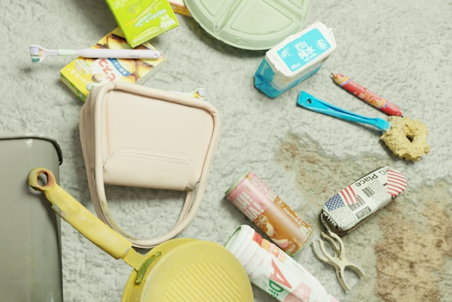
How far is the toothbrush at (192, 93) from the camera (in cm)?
86.4
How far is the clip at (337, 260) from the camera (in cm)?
91.2
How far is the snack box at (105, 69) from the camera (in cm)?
87.5
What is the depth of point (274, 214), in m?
0.851
